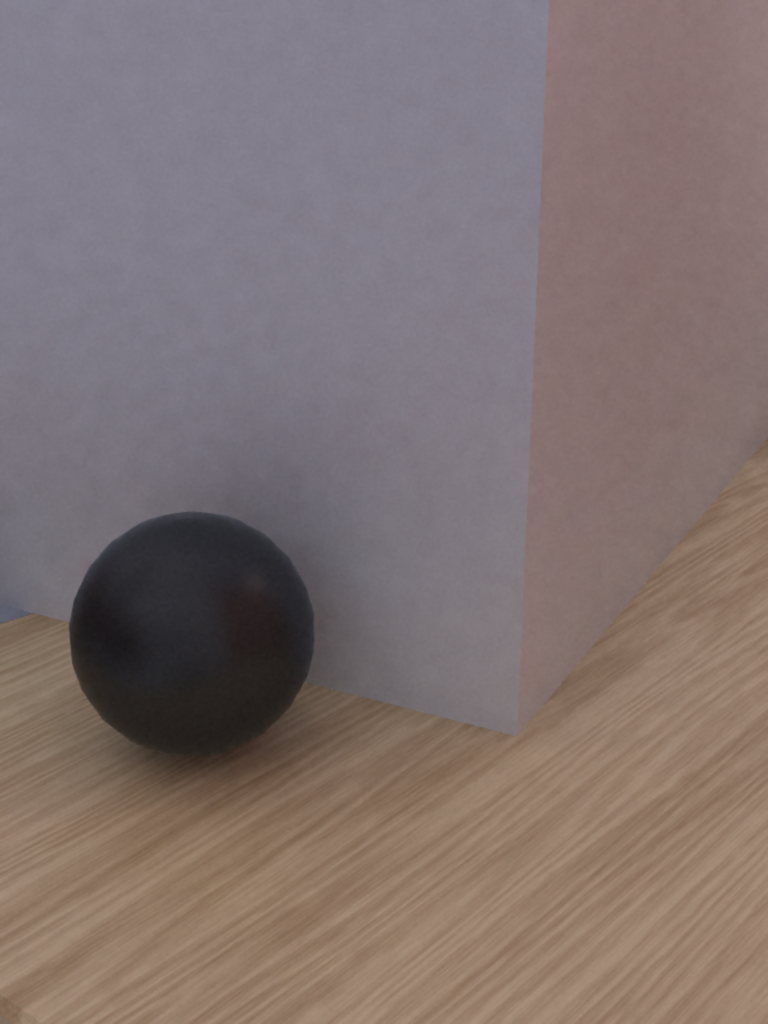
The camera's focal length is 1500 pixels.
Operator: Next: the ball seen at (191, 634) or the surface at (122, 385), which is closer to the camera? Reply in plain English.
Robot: Between the ball seen at (191, 634) and the surface at (122, 385), the one more in the foreground is the ball seen at (191, 634).
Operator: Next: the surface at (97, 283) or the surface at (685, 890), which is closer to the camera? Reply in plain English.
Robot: Between the surface at (97, 283) and the surface at (685, 890), the one more in the foreground is the surface at (685, 890).
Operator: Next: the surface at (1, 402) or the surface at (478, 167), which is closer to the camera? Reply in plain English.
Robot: Between the surface at (1, 402) and the surface at (478, 167), the one more in the foreground is the surface at (478, 167).
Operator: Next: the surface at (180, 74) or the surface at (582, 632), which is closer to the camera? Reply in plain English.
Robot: Between the surface at (180, 74) and the surface at (582, 632), the one more in the foreground is the surface at (180, 74).
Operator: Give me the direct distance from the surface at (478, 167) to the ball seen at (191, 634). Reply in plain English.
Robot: From the surface at (478, 167) to the ball seen at (191, 634) it is 0.117 metres.
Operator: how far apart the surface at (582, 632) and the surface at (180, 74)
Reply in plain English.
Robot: From the surface at (582, 632) to the surface at (180, 74) it is 0.173 metres.
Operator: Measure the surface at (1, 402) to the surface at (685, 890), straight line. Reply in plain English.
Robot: The vector from the surface at (1, 402) to the surface at (685, 890) has a length of 0.219 metres.
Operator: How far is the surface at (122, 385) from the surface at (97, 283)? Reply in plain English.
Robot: The vector from the surface at (122, 385) to the surface at (97, 283) has a length of 0.026 metres.
